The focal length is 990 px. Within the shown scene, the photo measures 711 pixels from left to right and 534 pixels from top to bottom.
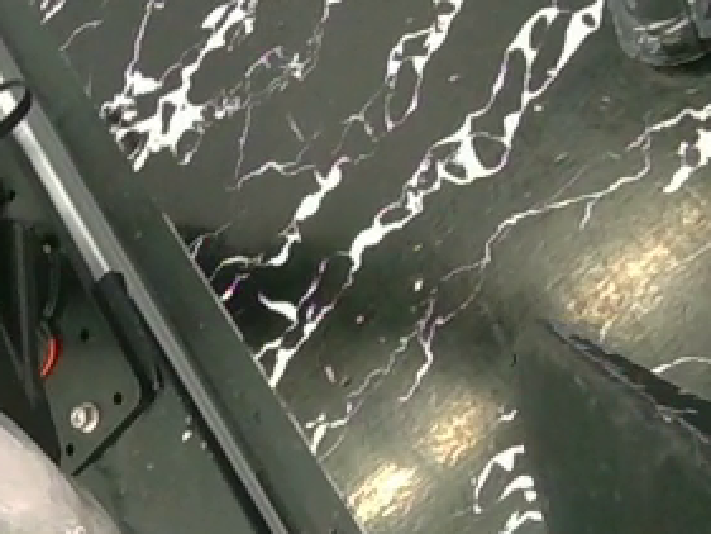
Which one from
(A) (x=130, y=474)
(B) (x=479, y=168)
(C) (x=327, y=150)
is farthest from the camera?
(A) (x=130, y=474)

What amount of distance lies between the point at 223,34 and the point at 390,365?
185mm

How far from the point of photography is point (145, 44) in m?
0.504

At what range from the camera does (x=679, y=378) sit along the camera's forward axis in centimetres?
35.4

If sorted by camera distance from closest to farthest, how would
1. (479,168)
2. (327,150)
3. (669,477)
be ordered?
(669,477), (479,168), (327,150)

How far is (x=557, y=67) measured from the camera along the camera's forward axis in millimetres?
388

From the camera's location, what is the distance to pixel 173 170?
48.3 cm

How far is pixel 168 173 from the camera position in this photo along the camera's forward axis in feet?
1.590

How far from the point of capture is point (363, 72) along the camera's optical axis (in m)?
0.433

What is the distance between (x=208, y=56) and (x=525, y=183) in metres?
0.178

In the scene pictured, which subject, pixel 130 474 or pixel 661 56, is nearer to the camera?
pixel 661 56

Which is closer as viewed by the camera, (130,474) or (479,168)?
(479,168)

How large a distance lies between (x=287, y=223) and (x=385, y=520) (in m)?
0.133

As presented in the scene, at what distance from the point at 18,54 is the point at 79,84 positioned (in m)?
0.060

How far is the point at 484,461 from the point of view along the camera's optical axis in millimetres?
384

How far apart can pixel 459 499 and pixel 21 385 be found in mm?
228

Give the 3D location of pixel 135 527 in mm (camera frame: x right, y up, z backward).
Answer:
(-103, -121, -461)

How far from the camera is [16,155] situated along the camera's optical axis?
1.754ft

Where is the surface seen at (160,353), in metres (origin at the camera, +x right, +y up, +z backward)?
(-0.094, -0.041, -0.470)

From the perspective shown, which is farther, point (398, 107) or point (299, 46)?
point (299, 46)

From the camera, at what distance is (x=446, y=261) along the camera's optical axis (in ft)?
1.319

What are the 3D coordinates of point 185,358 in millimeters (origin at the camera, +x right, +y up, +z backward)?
(-81, -43, -469)

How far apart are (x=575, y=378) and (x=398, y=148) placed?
30.0cm
